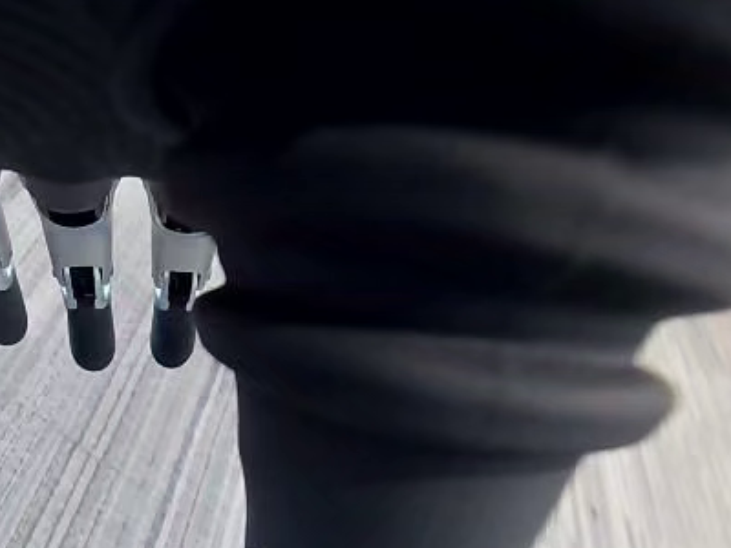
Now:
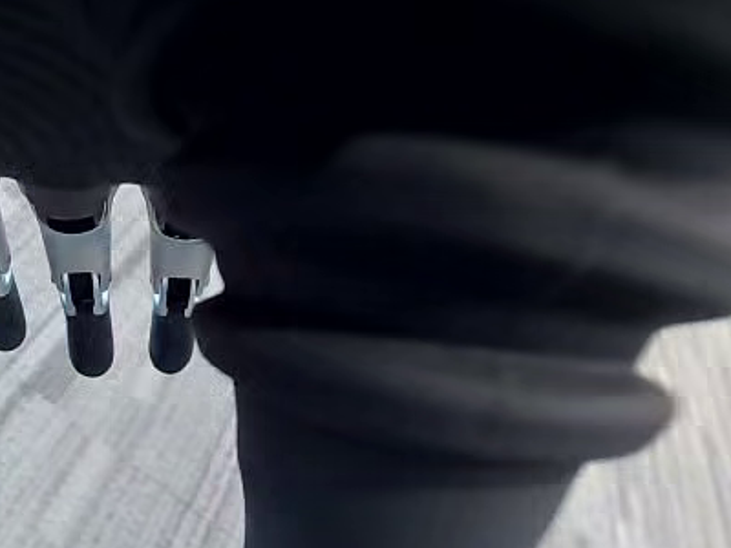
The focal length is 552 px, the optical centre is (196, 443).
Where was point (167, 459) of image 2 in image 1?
[56, 399]
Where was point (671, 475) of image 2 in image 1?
hidden
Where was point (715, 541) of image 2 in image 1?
hidden
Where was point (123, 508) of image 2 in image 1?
[7, 449]
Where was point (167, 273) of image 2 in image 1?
on the gripper
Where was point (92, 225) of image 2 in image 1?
on the gripper
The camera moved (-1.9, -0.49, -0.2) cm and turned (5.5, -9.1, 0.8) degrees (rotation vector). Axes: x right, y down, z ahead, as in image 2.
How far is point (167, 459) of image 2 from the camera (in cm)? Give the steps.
Same point in image 1: (56, 399)
Lens distortion: small
With the camera's turn undone = (56, 399) rotated by (-5.5, 9.1, -0.8) degrees = (147, 454)
Disparity in x = 147 - 167 = -20 px
Pixels from centre = 147 - 196 = -49 px
Depth = (focal length × move right - pixels from centre × move ahead) / disparity = (552 × (-1.9) - (-49) × (-0.2)) / (-20) = (-1048.8 - 9.8) / (-20) = -1058.6 / (-20) = 52.9 cm
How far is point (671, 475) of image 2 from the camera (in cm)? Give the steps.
Same point in image 1: hidden, so can't triangulate
Depth by eye ≈ 107.3 cm
